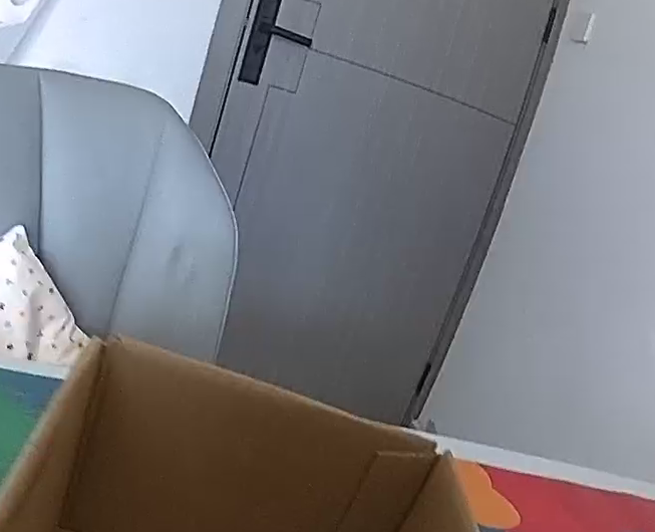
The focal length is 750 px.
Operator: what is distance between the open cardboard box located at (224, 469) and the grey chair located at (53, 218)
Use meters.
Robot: Around 0.64 m
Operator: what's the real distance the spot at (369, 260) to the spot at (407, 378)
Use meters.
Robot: Around 0.40 m
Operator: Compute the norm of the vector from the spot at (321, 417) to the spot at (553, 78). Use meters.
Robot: Around 1.89 m
